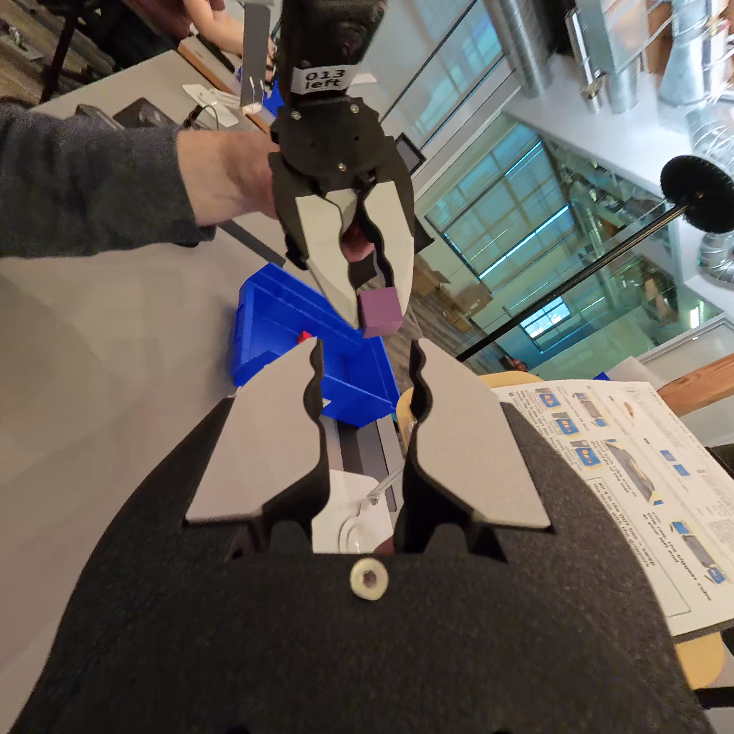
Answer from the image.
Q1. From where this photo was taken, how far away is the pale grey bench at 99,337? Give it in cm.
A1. Roughly 35.2 cm from the viewpoint.

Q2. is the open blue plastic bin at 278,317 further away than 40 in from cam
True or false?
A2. False

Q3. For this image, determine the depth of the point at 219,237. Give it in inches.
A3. Somewhere near 25.6 in.

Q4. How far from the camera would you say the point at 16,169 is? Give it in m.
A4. About 0.229 m.

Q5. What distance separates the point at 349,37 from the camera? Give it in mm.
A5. The depth is 150 mm.

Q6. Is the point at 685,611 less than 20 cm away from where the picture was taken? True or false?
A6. False

